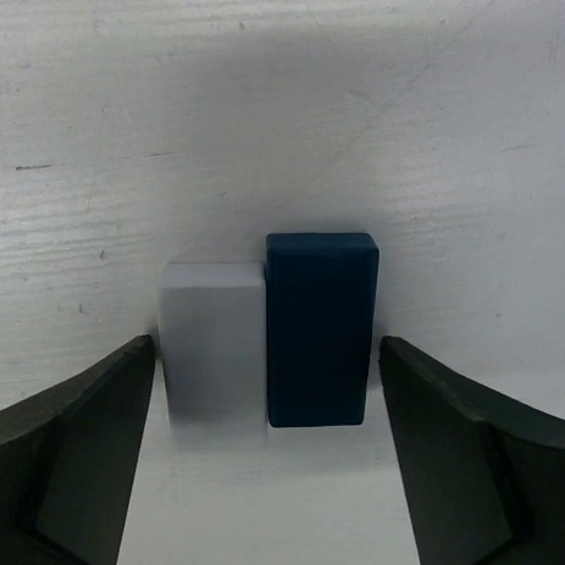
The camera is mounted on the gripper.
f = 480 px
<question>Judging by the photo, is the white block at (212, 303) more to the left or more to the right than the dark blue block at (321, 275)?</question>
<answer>left</answer>
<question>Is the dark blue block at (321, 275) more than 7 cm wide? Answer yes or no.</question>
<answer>No.</answer>
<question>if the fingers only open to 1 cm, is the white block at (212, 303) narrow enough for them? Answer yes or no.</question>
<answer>No.</answer>
